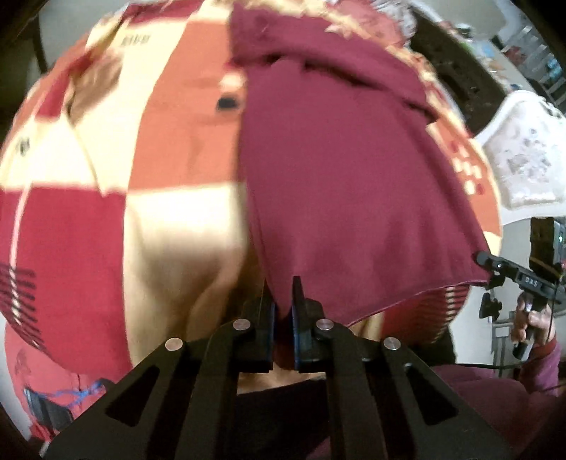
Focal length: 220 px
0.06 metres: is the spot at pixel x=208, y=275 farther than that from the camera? Yes.
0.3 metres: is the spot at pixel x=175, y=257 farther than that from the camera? No.
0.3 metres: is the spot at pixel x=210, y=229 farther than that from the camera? No.
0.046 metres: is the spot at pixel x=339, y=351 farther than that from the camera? Yes.
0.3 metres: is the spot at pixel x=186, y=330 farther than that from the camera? No.
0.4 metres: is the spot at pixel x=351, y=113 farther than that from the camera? No.
